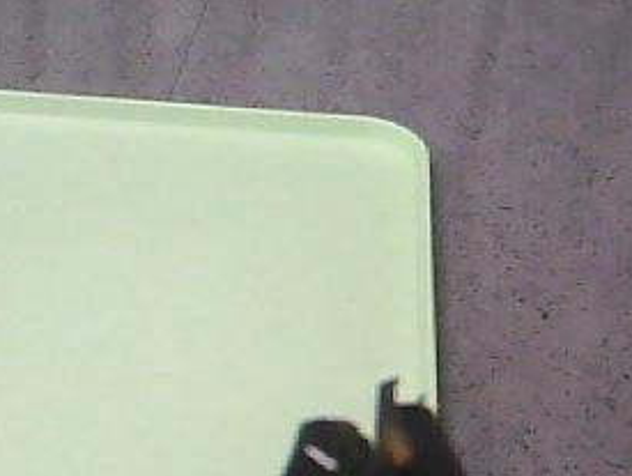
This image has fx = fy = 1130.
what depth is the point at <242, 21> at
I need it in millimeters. 683
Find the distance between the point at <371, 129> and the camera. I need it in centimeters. 56.6
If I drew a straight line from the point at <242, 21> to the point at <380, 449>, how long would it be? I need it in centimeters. 60.0
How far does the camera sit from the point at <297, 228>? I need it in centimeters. 50.5
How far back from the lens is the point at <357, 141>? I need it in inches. 22.3
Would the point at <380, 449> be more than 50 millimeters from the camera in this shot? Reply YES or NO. YES
